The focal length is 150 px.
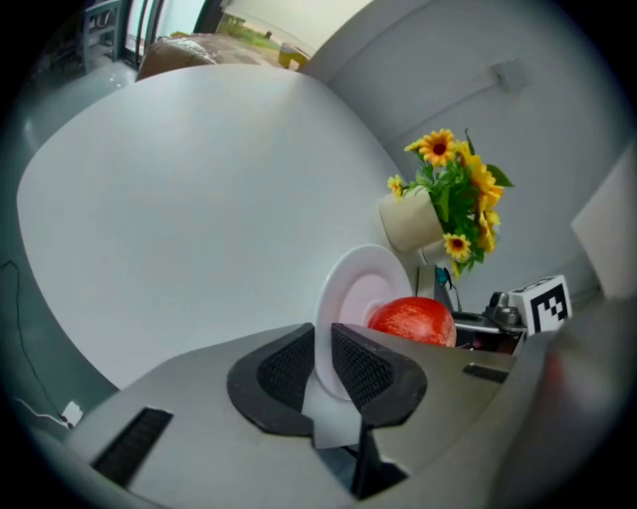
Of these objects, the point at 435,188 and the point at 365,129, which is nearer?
the point at 435,188

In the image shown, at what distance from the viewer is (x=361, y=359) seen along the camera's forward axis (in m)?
0.073

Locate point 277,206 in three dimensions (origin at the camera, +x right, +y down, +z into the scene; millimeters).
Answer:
(-34, -38, 113)

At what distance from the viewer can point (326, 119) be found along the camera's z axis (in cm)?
21.2

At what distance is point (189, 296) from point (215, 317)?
0.018 meters

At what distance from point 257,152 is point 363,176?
0.568 ft

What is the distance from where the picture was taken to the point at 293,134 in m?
0.147

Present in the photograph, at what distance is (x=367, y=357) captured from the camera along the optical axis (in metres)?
0.068

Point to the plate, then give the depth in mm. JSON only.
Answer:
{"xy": [363, 289], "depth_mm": 144}

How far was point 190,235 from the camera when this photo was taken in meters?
0.072

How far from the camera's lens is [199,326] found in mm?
64

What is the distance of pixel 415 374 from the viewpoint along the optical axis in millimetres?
43

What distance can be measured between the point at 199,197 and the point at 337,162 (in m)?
0.174

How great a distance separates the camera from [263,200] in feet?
0.350

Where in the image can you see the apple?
(413, 321)

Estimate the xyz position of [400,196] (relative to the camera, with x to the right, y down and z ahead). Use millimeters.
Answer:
(94, -68, 159)

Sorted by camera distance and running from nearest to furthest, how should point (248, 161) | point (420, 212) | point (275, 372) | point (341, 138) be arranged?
1. point (275, 372)
2. point (248, 161)
3. point (420, 212)
4. point (341, 138)

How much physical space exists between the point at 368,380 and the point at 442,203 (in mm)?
177

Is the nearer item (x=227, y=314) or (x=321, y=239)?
(x=227, y=314)
